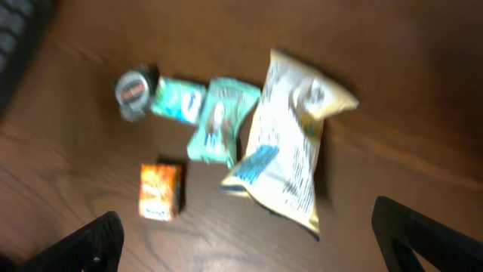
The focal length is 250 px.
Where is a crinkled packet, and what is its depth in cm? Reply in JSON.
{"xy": [270, 177], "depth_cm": 27.1}
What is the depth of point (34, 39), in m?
0.458
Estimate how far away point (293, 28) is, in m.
0.351
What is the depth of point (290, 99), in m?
0.265
